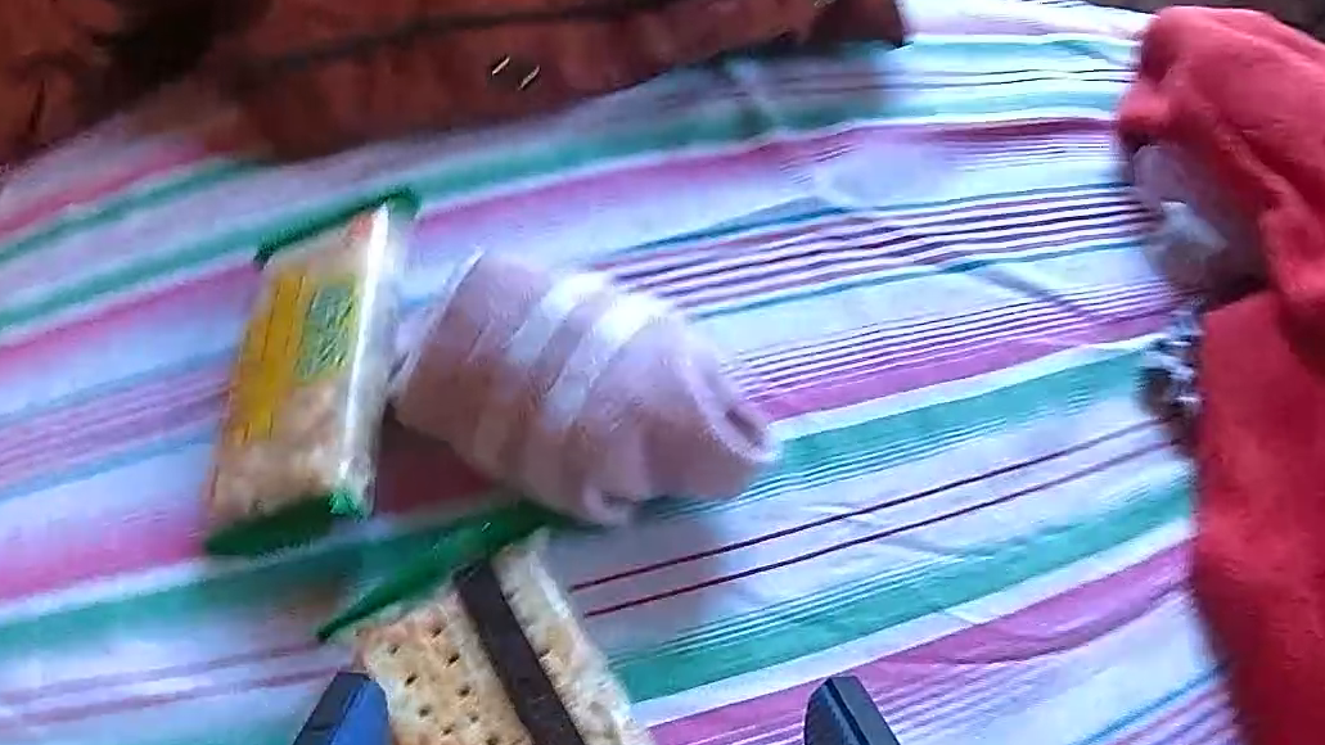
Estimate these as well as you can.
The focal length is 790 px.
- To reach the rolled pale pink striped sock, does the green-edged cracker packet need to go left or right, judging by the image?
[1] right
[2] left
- [1]
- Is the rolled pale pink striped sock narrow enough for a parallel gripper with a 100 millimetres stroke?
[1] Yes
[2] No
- [1]
